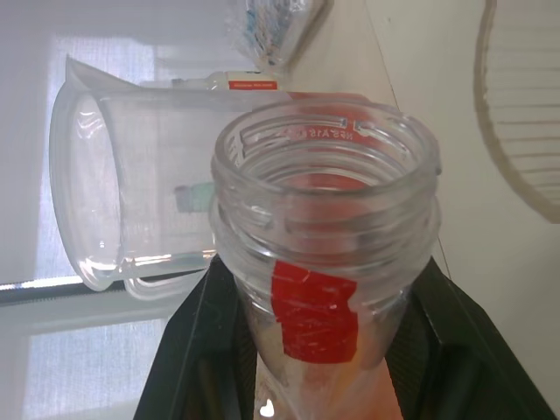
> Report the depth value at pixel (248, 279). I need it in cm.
6 cm
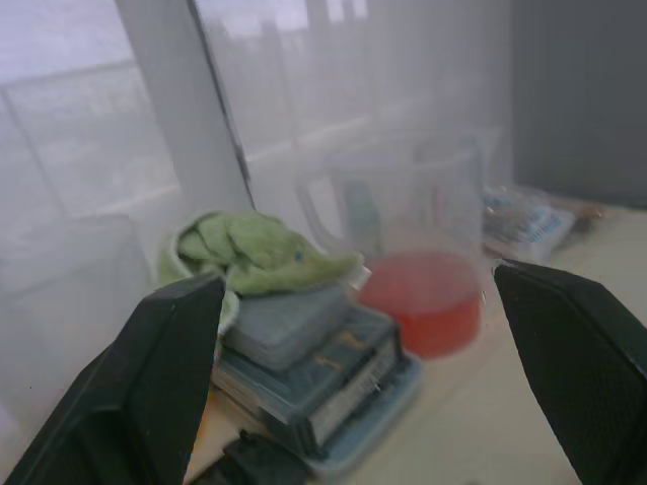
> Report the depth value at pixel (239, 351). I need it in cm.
41 cm
